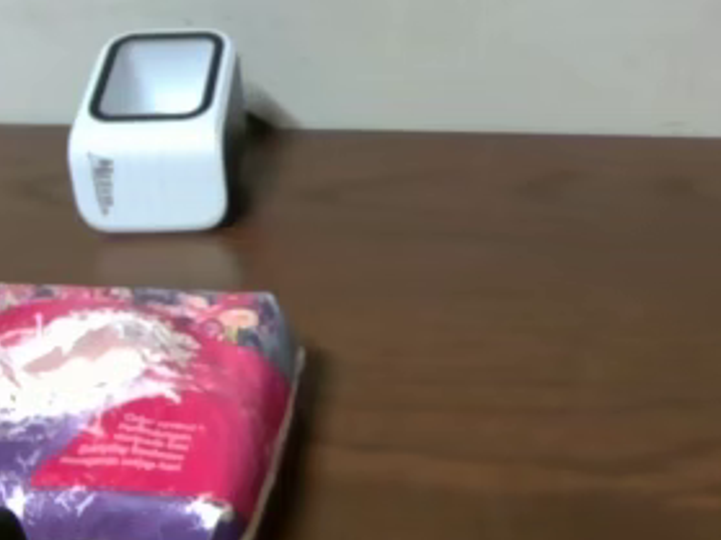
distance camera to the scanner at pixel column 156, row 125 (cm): 48
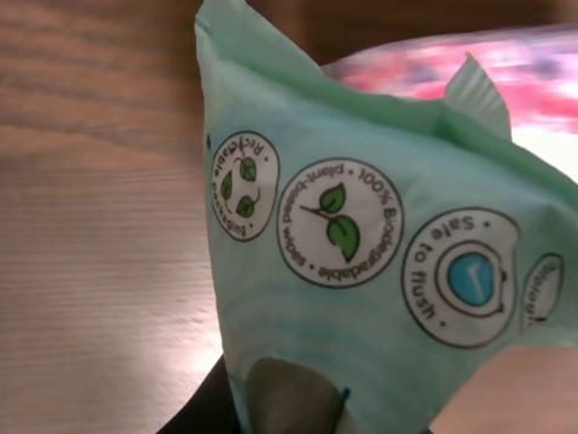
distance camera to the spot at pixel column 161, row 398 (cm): 21
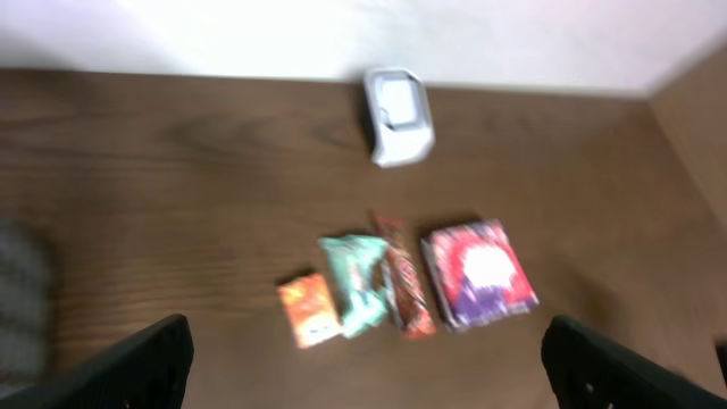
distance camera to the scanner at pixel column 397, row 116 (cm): 54
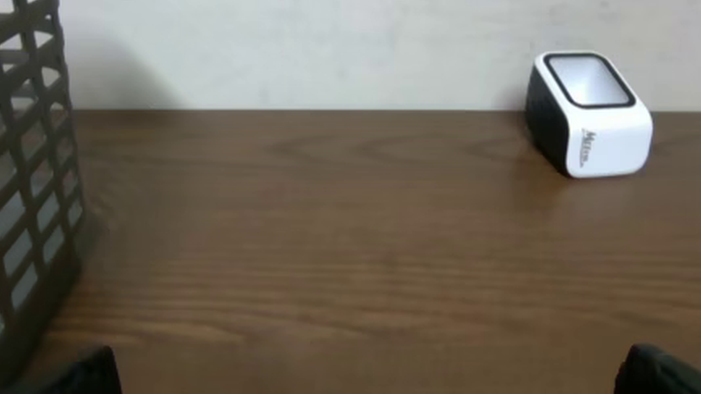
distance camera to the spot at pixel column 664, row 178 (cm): 50
